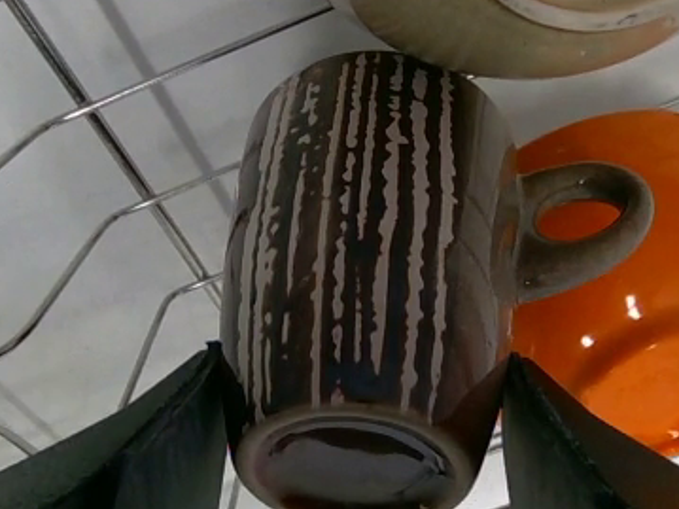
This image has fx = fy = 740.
Input: How far would I have to move to get from the point at (369, 477) to the point at (609, 364) in a straight line?
[1] 9 centimetres [2] 18 centimetres [3] 12 centimetres [4] 25 centimetres
Output: [1] 9 centimetres
Input: In the actual world, the point at (513, 419) is how far from the point at (144, 99)?
[1] 33 centimetres [2] 22 centimetres [3] 14 centimetres
Output: [3] 14 centimetres
Input: Tell me if the point at (611, 491) is beyond 3 centimetres from the camera.
[1] Yes [2] No
Output: [1] Yes
Input: What's the z-distance of the point at (150, 481) from the camera?
[1] 5 centimetres [2] 10 centimetres
Output: [2] 10 centimetres
Input: Work out how far the point at (369, 477) is from the camera's viewpoint.
[1] 13 centimetres [2] 22 centimetres [3] 8 centimetres [4] 5 centimetres
Output: [1] 13 centimetres
Input: Which of the two, the point at (144, 99) or the point at (513, 419), is further from the camera?
[1] the point at (144, 99) [2] the point at (513, 419)
Output: [1] the point at (144, 99)
Input: Depth reading at the point at (609, 364)?
[1] 19 centimetres [2] 34 centimetres
Output: [1] 19 centimetres
Input: Please estimate how far the point at (280, 475) lies from the point at (611, 491).
[1] 14 centimetres [2] 7 centimetres [3] 5 centimetres [4] 9 centimetres
Output: [2] 7 centimetres
